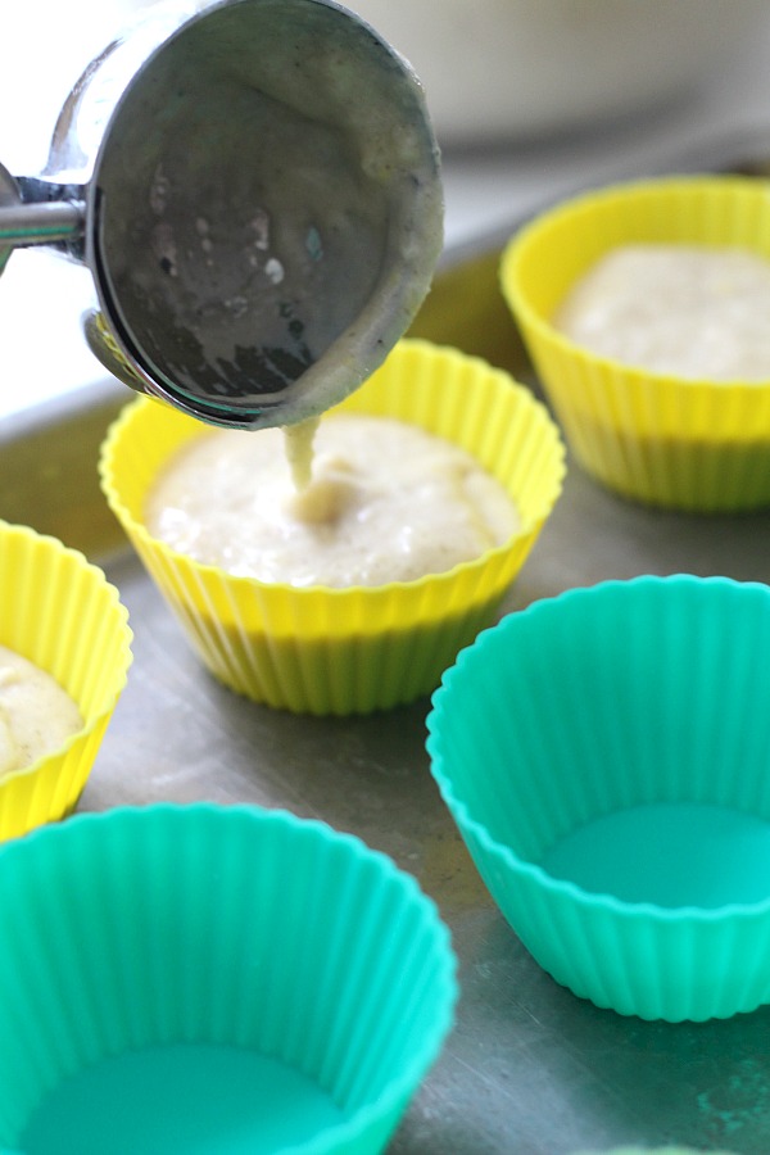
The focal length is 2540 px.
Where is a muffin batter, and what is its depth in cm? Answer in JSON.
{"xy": [330, 503], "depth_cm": 38.6}
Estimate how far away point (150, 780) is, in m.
0.374
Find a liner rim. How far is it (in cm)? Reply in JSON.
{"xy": [326, 589], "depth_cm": 36.3}
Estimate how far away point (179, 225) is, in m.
0.344
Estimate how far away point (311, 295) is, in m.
0.357
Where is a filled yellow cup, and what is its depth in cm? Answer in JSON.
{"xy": [350, 617], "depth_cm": 36.7}
